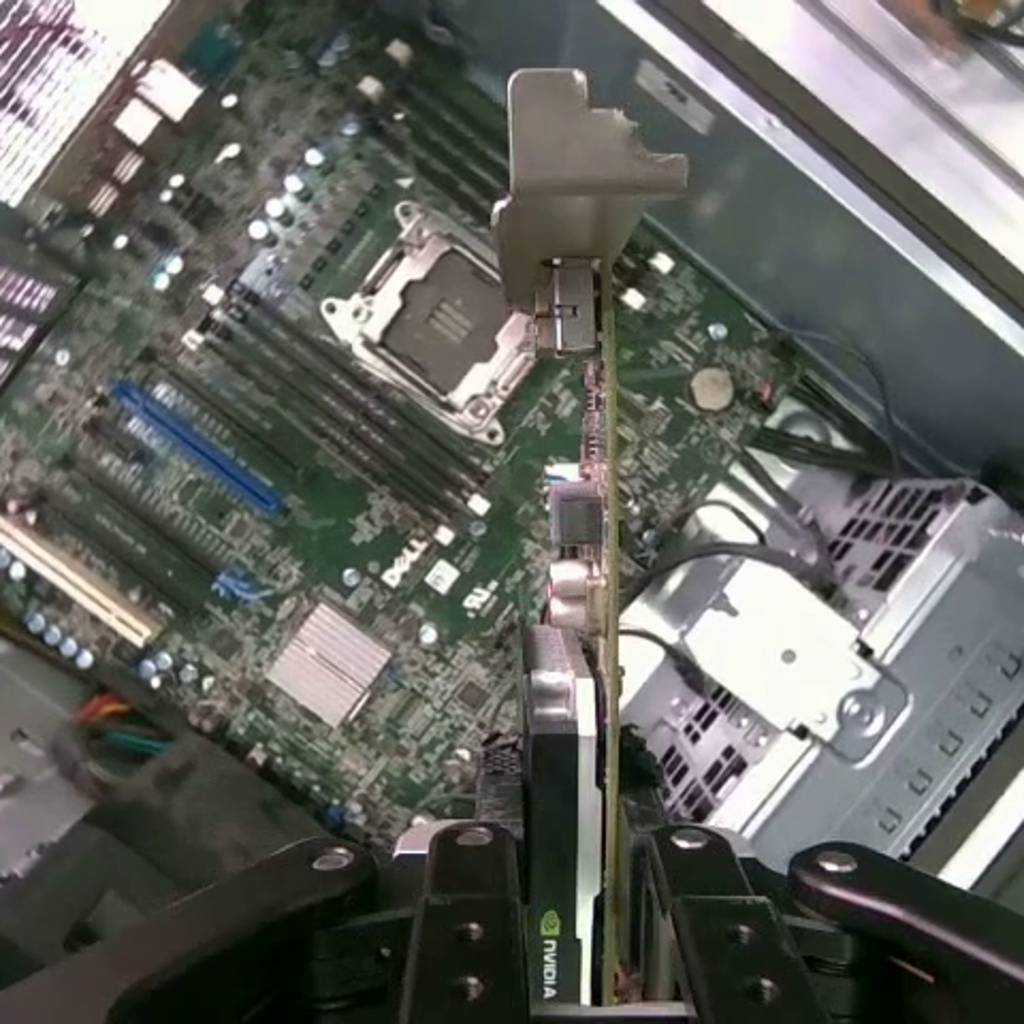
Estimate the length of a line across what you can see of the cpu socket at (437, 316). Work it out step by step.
Real size ≈ 8.3 cm
Edge pixels: (374, 269), (521, 379)
Size in the image = sqrt((521 - 374)^2 + (379 - 269)^2) = 184 px
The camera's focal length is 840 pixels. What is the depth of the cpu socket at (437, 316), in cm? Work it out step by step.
Depth = focal length * real size / size in the image = 840 * 8.3 / 184 = 37.9 cm
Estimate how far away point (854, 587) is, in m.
0.35
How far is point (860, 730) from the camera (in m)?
0.32
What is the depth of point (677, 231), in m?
0.37
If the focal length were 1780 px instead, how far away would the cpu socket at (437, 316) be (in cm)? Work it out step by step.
Depth = focal length * real size / size in the image = 1780 * 8.3 / 184 = 80.3 cm
